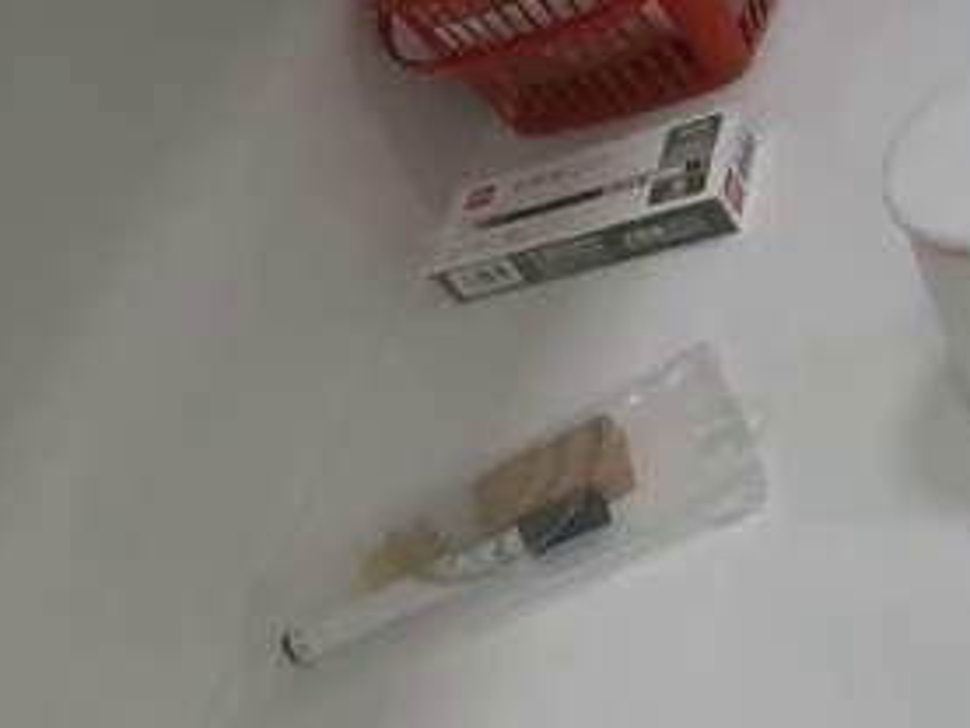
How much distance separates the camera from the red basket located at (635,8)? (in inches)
about 23.6 inches
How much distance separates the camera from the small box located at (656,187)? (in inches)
about 22.9 inches
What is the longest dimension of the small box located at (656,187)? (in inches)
about 5.8 inches
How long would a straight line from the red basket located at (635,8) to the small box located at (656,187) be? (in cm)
about 8.4 centimeters
